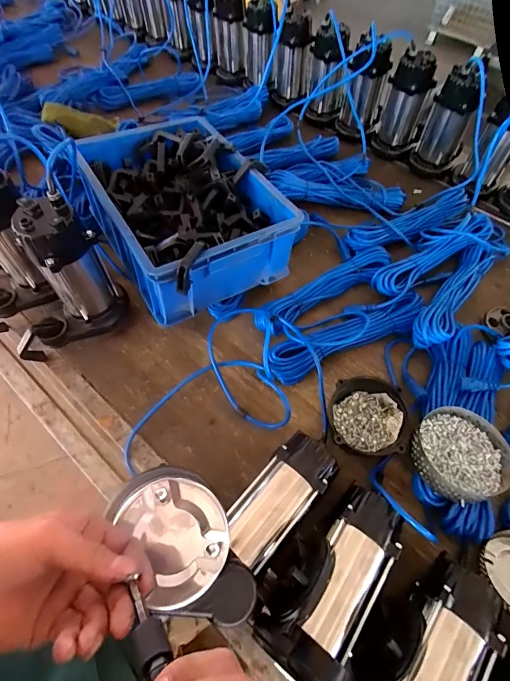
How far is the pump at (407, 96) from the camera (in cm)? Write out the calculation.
Endpoints: (424, 49), (385, 158)
Actual size ≈ 30.5 cm
Size in the image = √((424 − 385)² + (158 − 49)²) = 116 px
Focal length ≈ 370 px
Depth = focal length × actual size ÷ size in the image = 370 × 30.5 ÷ 116 = 97.3 cm
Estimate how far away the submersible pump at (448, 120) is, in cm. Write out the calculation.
Endpoints: (472, 63), (425, 177)
Actual size ≈ 31.5 cm
Size in the image = √((472 − 425)² + (177 − 63)²) = 123 px
Depth = focal length × actual size ÷ size in the image = 370 × 31.5 ÷ 123 = 94.8 cm
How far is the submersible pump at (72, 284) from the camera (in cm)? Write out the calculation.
Endpoints: (45, 195), (44, 361)
Actual size ≈ 27.9 cm
Size in the image = √((45 − 44)² + (361 − 195)²) = 166 px
Depth = focal length × actual size ÷ size in the image = 370 × 27.9 ÷ 166 = 62.2 cm
